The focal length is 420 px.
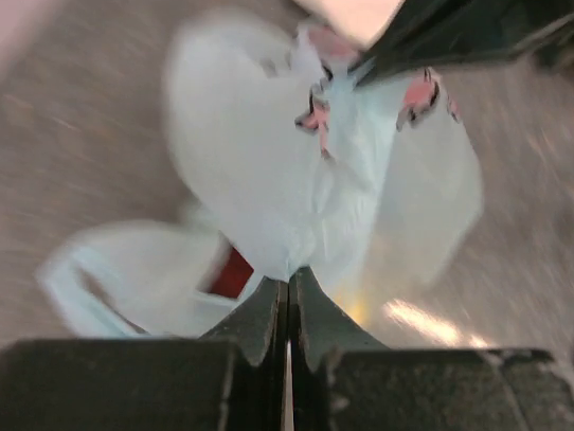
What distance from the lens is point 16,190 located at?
43.6cm

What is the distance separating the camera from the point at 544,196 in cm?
48.5

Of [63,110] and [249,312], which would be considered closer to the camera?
[249,312]

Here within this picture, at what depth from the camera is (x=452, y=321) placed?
436 millimetres

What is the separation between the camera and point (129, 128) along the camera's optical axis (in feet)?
1.528

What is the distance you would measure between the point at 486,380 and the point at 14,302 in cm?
47.5

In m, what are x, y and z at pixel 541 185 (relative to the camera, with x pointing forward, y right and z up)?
(0.489, 0.306, 0.036)

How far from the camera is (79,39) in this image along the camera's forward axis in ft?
1.609

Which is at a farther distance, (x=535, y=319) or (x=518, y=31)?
(x=535, y=319)

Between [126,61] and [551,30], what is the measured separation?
0.473m

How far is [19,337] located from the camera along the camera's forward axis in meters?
0.399

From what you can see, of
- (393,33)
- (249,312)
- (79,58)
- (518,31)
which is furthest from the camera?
(79,58)

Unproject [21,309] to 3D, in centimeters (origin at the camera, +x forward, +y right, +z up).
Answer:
(40.5, -25.9, -9.2)

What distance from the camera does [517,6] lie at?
12.1cm

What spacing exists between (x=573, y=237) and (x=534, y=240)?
0.165ft

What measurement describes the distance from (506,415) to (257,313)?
0.222 feet

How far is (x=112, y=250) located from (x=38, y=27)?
0.284 metres

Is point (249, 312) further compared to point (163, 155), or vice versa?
point (163, 155)

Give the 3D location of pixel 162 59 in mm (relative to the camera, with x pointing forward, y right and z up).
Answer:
(492, -148, 185)

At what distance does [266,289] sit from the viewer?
0.111 m

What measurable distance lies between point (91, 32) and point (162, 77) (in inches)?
4.14

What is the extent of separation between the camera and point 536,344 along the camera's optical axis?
43.7 centimetres

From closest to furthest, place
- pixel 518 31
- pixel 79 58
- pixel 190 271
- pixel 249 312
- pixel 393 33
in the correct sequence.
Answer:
pixel 249 312, pixel 518 31, pixel 393 33, pixel 190 271, pixel 79 58
